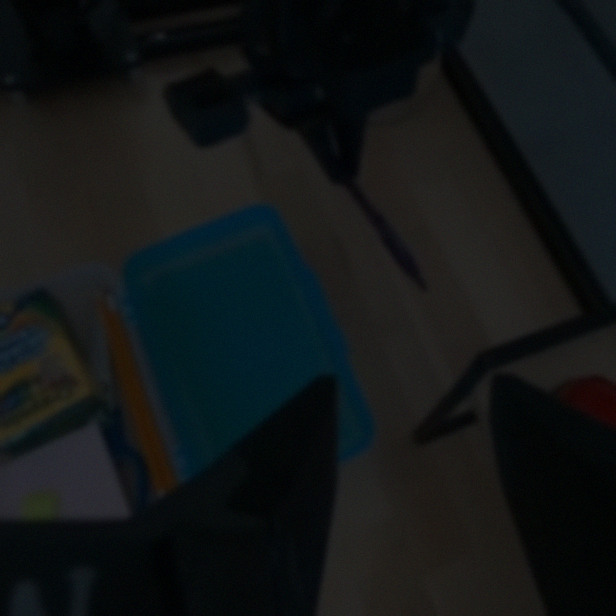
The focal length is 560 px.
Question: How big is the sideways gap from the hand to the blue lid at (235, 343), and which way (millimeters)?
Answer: left 108 mm

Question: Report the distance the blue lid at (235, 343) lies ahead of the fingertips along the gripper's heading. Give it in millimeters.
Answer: 313 mm

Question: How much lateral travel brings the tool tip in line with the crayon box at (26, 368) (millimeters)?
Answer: left 240 mm

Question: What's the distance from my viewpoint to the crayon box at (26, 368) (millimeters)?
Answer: 386 mm

